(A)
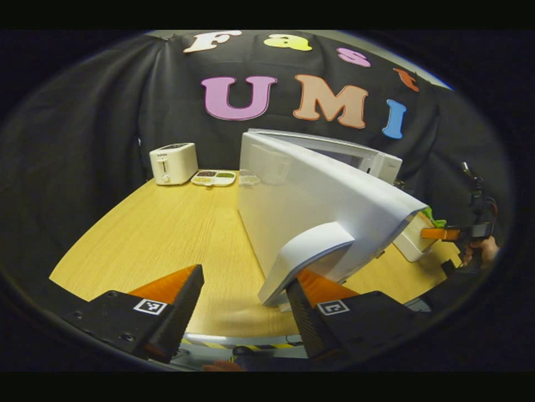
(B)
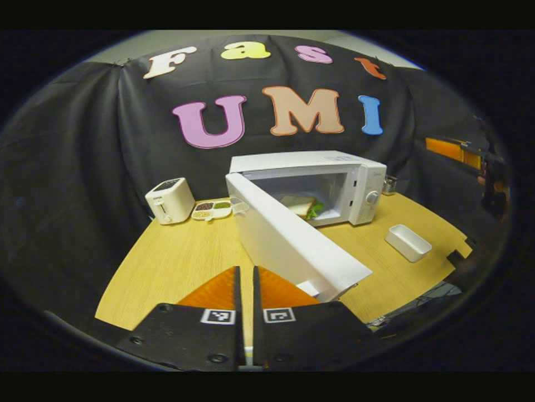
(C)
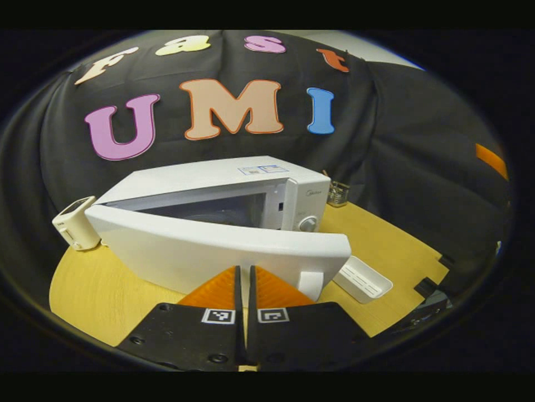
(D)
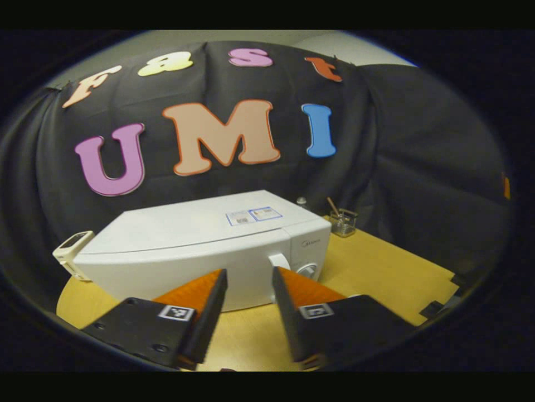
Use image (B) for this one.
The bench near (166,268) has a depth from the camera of 38.2 cm.
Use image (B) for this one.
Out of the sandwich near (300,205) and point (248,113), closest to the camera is the sandwich near (300,205).
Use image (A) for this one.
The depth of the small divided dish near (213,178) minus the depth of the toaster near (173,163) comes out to 10.4 cm.
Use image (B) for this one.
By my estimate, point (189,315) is 6.2 cm from the camera.
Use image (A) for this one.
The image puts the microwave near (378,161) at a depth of 36.0 cm.
